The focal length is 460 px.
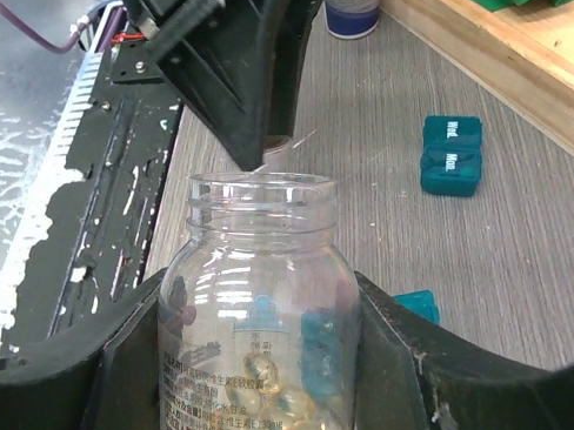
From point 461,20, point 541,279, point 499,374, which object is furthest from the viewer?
point 461,20

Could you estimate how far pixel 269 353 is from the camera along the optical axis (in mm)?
98

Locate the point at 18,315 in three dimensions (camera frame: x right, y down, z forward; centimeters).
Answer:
(-21.1, 7.9, 34.9)

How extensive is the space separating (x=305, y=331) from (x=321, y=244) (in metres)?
0.02

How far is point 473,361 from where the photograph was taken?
0.07 meters

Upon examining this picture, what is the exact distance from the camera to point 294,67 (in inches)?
10.43

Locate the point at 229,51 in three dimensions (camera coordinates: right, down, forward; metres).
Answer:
(-0.029, -0.082, 0.232)

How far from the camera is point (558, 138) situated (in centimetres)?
34.3

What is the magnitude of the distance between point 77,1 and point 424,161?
478mm

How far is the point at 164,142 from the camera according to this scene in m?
0.42

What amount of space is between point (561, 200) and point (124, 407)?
32.7 centimetres

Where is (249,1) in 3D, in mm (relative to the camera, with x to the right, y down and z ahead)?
(-18, -102, 222)

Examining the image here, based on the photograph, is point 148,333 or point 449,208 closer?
point 148,333

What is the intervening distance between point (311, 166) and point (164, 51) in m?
0.17

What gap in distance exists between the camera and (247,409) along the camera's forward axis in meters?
0.10

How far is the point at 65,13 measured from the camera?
55.1 centimetres

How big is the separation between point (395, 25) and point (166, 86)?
22.7 cm

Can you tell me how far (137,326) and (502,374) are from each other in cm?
7.1

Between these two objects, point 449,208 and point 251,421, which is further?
point 449,208

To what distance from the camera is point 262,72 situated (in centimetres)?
23.3

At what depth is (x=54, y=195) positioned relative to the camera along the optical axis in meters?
0.40

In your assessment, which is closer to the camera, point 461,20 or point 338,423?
point 338,423

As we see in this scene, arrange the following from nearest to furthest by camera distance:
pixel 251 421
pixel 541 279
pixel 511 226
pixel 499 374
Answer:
1. pixel 499 374
2. pixel 251 421
3. pixel 541 279
4. pixel 511 226
